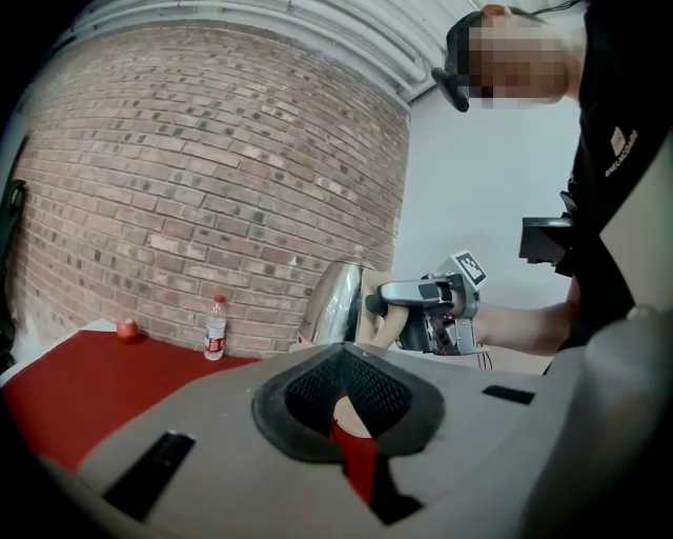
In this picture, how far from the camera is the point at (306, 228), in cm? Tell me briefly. The depth of the point at (306, 228) is 59.8 cm.
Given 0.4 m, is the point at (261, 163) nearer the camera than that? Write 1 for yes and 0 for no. 0
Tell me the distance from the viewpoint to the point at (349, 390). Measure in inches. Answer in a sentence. The point at (349, 390) appears at a camera distance of 3.7 in.
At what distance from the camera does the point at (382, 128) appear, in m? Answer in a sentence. The camera is separated from the point at (382, 128) by 0.763 m.
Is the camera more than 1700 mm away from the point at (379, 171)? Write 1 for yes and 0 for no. 0
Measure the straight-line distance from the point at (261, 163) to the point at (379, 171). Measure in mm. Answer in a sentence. The vector from the point at (261, 163) to the point at (379, 171) has a length of 580 mm.
